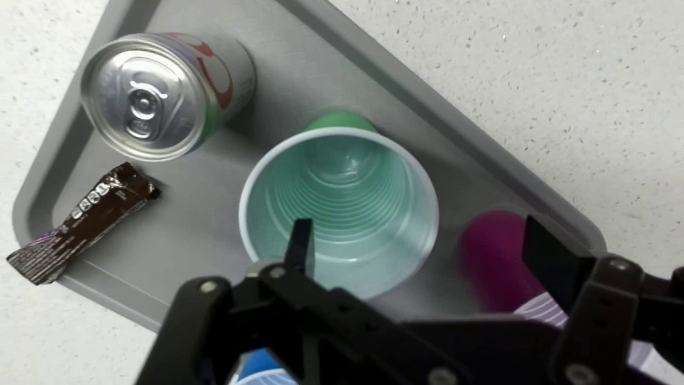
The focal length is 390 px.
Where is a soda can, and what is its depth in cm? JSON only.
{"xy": [160, 99], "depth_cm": 17.0}
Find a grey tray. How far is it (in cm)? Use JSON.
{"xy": [198, 214], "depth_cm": 31.4}
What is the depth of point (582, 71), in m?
0.270
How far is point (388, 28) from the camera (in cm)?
25.9
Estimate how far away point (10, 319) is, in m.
0.362
